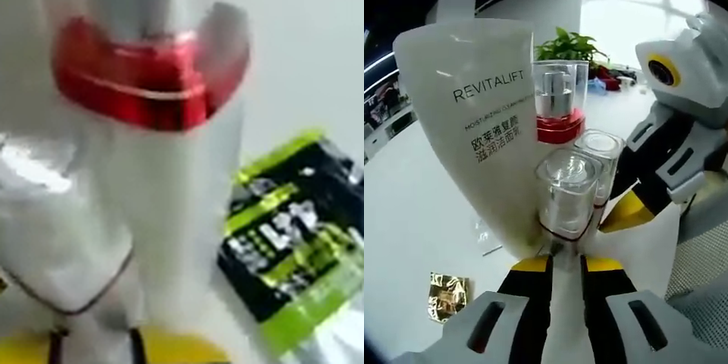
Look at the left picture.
Where along the depth axis is the pump bottle at (150, 89), counting from the camera? Answer in millimeters.
65

Along the viewing direction, how far away is the point at (269, 217)? Answer in millimeters.
196

How far back from the lens is the point at (286, 78)? Answer in millimeters.
274

At what distance from the camera does the point at (228, 297) appear? Answer in millimeters.
170

